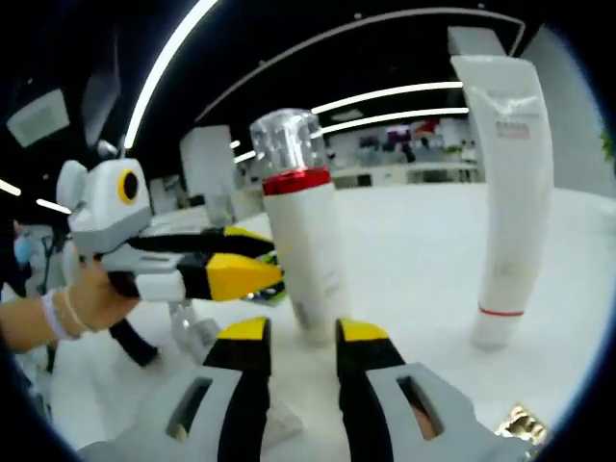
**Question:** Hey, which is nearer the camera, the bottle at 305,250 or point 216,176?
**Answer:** bottle at 305,250

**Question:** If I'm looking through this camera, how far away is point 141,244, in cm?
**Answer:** 12.6

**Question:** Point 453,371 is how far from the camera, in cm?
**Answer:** 8.3

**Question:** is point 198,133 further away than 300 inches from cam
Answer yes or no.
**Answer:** no

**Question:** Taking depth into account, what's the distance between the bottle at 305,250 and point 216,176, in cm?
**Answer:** 446.0

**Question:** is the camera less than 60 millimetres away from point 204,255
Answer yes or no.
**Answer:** no

